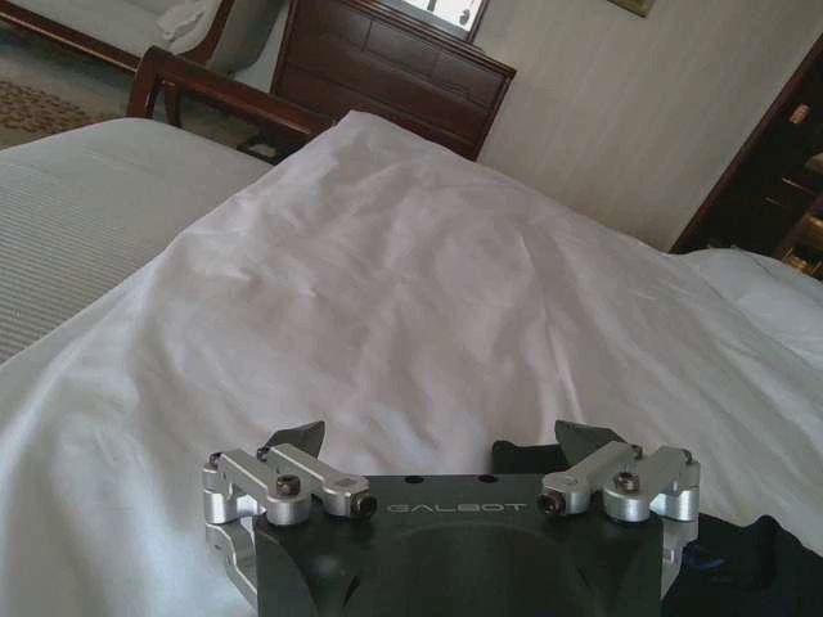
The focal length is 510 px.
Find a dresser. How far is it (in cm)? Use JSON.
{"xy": [352, 54], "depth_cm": 255.5}
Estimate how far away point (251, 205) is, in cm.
64.8
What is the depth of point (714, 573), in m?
0.362
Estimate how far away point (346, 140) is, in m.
1.015
